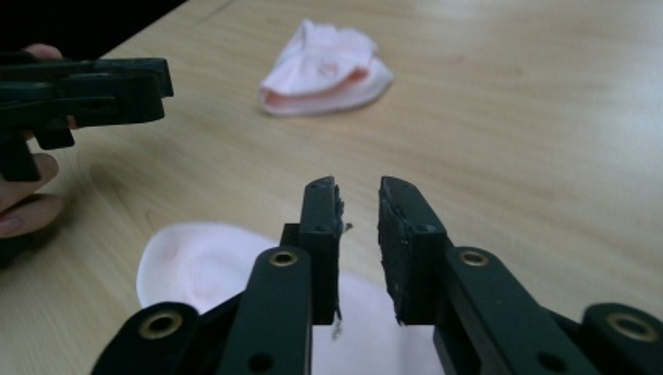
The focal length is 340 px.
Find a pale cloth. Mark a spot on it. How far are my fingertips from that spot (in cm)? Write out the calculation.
Where the fingertips would meet: at (357, 207), depth ~ 11.2 cm
Pale cloth: at (330, 75), depth ~ 23.3 cm
Forward = object depth - fingertip depth = 23.3 - 11.2 = 12.1 cm
Right of the fingertips ~ -0.9 cm
Down from the fingertips ~ -8.3 cm
Straight-line distance = sqrt(forward**2 + right**2 + down**2) = sqrt(12.1**2 + (-0.9)**2 + (-8.3)**2) = 14.7 cm
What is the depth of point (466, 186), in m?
0.187
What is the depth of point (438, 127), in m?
0.218
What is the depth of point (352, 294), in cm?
16.3
